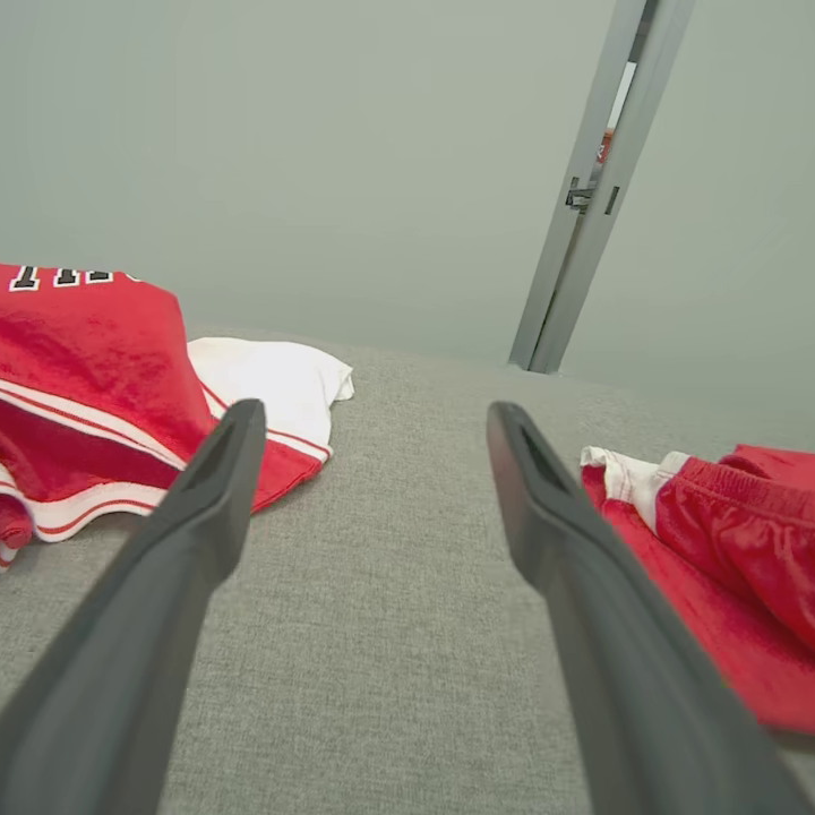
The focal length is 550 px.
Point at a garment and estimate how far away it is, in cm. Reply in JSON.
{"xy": [39, 400], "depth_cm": 24.8}
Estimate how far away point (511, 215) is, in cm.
70.3
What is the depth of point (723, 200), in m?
0.674
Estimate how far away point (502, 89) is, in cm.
63.4
